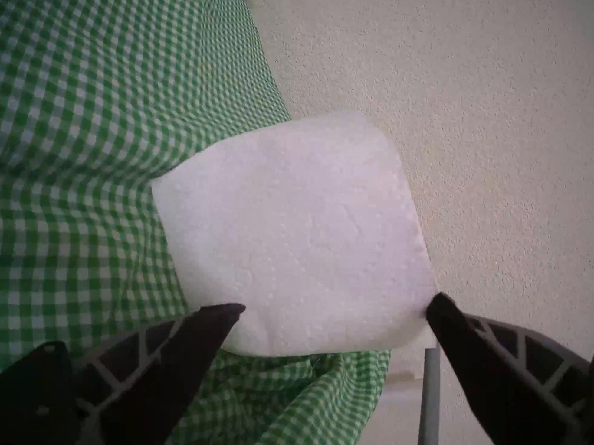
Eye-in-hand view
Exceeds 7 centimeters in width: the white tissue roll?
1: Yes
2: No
1

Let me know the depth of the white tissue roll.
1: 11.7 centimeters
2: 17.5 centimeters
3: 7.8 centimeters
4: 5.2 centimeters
1

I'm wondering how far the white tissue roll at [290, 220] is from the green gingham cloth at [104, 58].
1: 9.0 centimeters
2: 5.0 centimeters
1

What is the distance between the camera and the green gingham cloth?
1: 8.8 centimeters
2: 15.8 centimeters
1

